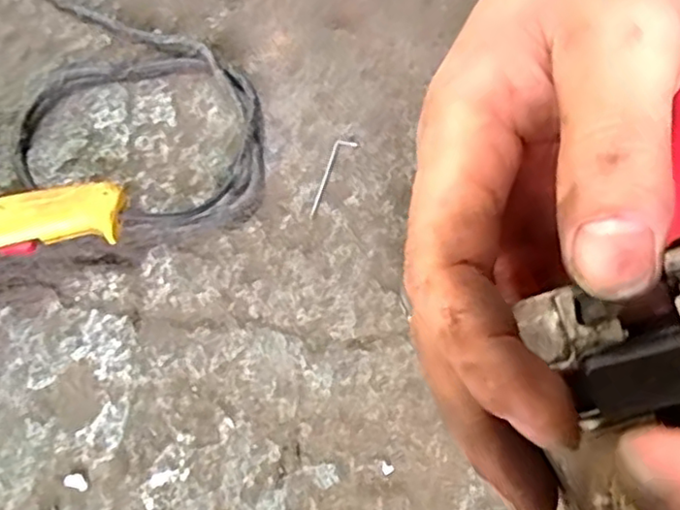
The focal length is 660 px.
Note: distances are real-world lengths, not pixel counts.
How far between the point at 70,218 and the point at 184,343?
127 mm

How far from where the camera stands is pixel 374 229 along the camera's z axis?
54.5 cm

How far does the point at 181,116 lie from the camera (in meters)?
0.613

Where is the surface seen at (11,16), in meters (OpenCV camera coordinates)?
(-0.329, -0.241, 0.696)

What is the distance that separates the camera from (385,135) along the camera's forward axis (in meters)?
0.596

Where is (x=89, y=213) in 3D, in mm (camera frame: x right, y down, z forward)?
(-184, -31, 513)

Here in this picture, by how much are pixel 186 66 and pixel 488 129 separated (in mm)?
542

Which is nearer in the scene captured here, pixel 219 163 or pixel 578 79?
pixel 578 79

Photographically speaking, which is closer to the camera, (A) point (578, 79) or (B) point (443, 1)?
(A) point (578, 79)

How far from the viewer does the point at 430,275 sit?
14.8 centimetres

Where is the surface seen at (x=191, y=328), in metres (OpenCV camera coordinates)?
(-0.108, 0.054, 0.504)

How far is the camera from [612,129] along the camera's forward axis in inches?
5.35

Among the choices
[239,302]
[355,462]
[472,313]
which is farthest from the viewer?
[239,302]

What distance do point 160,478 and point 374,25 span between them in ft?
1.548

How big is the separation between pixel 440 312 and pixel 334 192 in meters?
0.426

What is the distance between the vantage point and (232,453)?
0.454m

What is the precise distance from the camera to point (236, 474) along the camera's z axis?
447mm

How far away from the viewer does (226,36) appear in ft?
2.213

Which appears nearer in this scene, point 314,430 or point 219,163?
point 314,430

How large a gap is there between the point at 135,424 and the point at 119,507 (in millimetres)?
53

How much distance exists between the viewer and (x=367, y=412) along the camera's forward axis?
1.523ft

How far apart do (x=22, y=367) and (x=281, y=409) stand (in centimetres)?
18.4

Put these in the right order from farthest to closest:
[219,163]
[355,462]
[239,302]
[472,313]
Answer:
[219,163]
[239,302]
[355,462]
[472,313]
